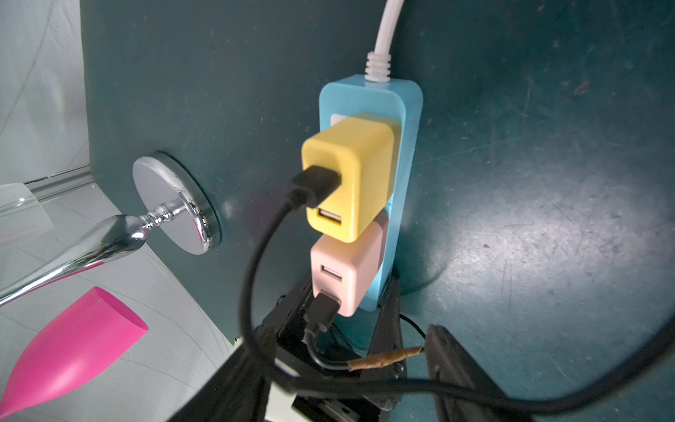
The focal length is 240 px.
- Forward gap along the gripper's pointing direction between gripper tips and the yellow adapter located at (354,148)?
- around 3 centimetres
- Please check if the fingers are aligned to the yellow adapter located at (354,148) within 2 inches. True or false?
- false
